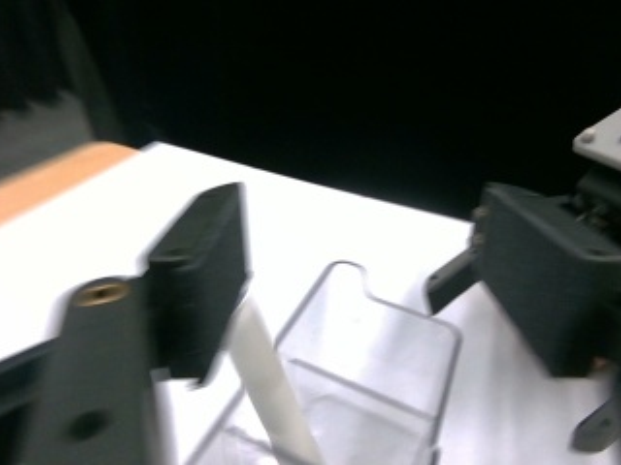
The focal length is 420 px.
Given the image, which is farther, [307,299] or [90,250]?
[90,250]

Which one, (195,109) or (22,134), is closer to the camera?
(195,109)

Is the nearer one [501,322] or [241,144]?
[501,322]

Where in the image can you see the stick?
[268, 386]

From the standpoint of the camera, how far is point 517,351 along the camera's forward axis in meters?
0.275

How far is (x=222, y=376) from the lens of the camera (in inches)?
9.94

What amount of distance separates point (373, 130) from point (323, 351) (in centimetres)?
53.1

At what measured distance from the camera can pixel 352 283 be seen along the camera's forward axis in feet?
1.066

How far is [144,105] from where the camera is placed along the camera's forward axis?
4.470ft

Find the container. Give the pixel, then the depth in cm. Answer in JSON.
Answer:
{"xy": [408, 324], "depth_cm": 29.3}

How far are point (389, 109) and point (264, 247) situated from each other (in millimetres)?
429

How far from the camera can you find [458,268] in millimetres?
227

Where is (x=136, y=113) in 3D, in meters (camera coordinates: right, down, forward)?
(-0.546, -0.377, 1.349)

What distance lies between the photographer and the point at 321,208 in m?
0.409

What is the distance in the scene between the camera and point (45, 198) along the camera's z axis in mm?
423

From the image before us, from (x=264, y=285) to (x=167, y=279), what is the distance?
0.245 metres

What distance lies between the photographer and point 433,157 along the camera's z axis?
0.660 meters

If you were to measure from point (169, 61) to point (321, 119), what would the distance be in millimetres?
615

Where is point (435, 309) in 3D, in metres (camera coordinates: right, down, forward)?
(0.071, 0.043, 0.234)
